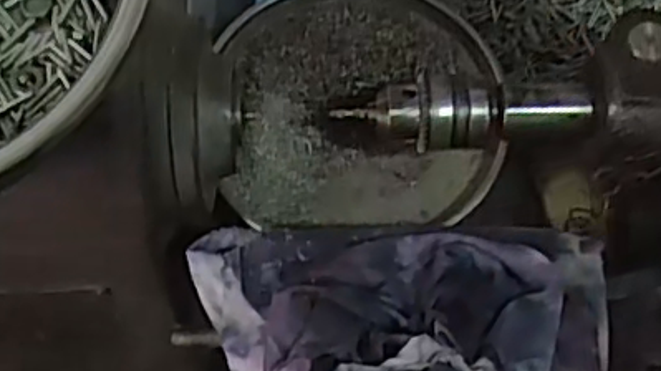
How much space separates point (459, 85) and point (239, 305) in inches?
5.06

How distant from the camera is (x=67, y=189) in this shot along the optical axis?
14.47 inches

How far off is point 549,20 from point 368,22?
20.3 cm

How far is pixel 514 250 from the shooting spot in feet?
1.17

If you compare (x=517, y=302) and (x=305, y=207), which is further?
(x=305, y=207)

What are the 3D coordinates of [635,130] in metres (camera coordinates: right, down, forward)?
(0.124, -0.023, 0.379)

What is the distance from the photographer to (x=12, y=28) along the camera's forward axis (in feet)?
1.14

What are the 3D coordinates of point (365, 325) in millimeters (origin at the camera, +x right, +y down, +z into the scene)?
(13, 53, 351)

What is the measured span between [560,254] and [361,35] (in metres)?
0.15

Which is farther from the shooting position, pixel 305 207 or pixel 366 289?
pixel 305 207

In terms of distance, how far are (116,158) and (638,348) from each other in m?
0.22

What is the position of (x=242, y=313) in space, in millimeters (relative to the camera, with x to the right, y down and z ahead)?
(-35, 52, 373)

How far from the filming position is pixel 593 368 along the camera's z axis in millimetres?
354

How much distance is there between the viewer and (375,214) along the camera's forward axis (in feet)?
1.46

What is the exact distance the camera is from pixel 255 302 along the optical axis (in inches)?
14.64

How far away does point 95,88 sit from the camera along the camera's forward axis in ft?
0.93

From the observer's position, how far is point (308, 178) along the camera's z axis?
449mm

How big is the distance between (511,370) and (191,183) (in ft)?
0.47

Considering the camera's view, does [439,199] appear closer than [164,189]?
No

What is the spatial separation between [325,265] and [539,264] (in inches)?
3.24

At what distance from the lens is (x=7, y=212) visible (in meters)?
0.37
